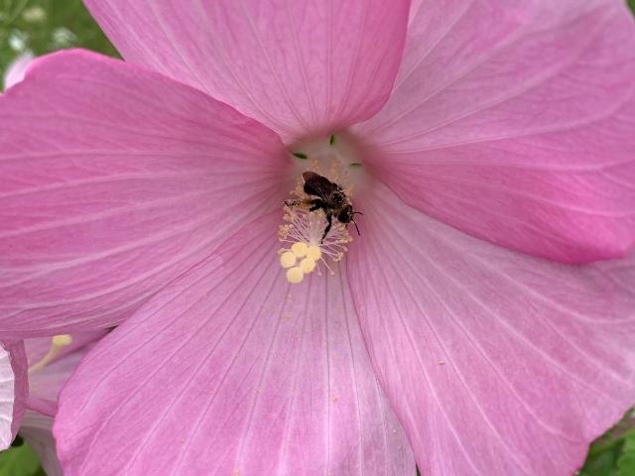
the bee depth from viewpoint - 25.3 centimeters
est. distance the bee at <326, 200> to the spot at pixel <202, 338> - 3.7 centimeters
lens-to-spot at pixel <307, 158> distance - 25.9 centimeters
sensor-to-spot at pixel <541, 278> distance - 23.2 centimeters
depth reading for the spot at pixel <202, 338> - 24.4 centimeters
